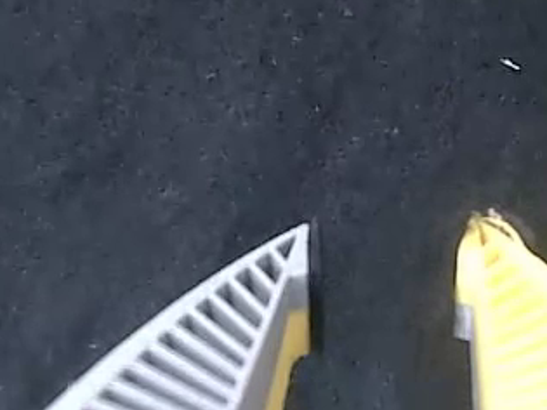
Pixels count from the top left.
<question>Which has the larger distance to the camera, the spot at (150, 224) or the spot at (242, 301)?</question>
<answer>The spot at (150, 224)</answer>
<question>Depth to the spot at (191, 247), please.</question>
<answer>16.9 cm</answer>
<question>Camera distance of the spot at (487, 299)?</question>
<answer>11.3 cm</answer>
<question>Camera-wise, the spot at (30, 176) or the spot at (535, 221), which is closer?</question>
<answer>The spot at (535, 221)</answer>
<question>Is the spot at (217, 245) in excess of 20 cm from the lens? Write 1 for yes and 0 for no.</question>
<answer>0</answer>
<question>Roughly how far is the spot at (535, 221) from the spot at (30, 176) in the actual scene?</question>
<answer>10.9 cm</answer>
<question>distance the spot at (150, 224) and the spot at (217, 245)</question>
<answer>1.6 cm</answer>
